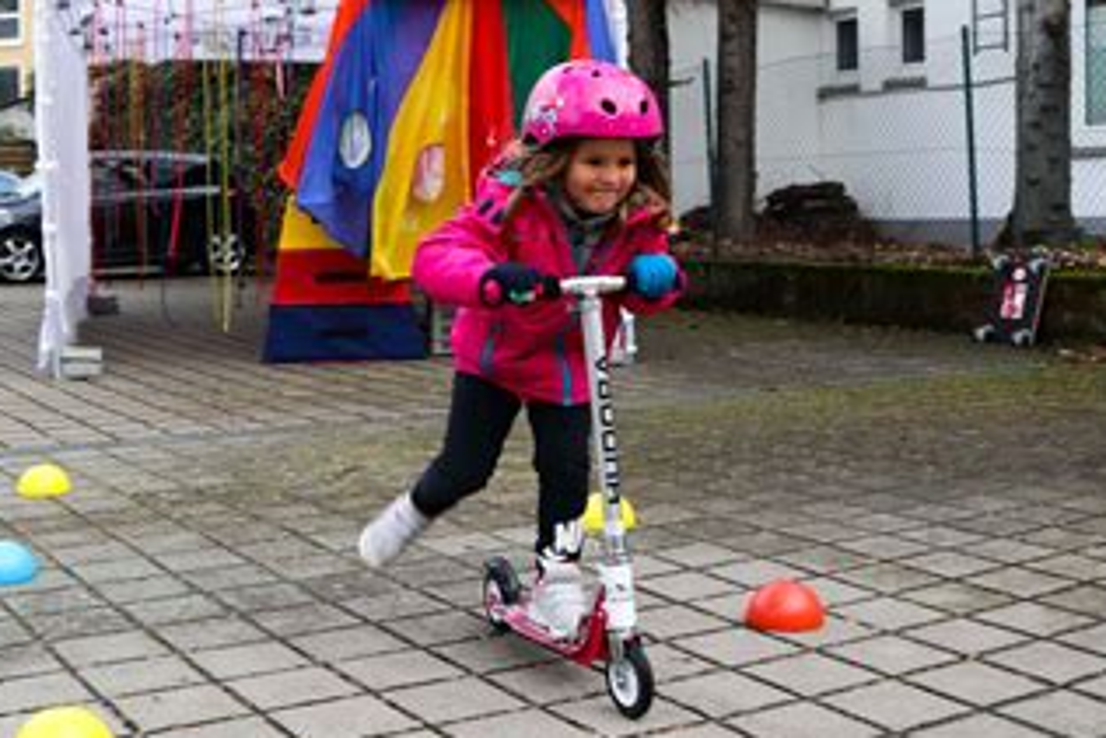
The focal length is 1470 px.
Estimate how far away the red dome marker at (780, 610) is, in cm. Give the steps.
Edge pixels: (744, 609), (826, 609)
Physical size across the line of sight ≈ 22.4 cm
Size in the image = 826 - 744 = 82 px
Depth = focal length * physical size / size in the image = 1470 * 22.4 / 82 = 401.6 cm
